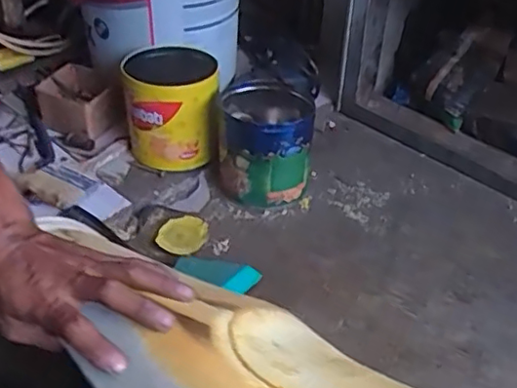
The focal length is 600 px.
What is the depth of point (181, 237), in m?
0.89
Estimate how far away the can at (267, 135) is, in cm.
97.7
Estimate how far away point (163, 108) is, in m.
0.94
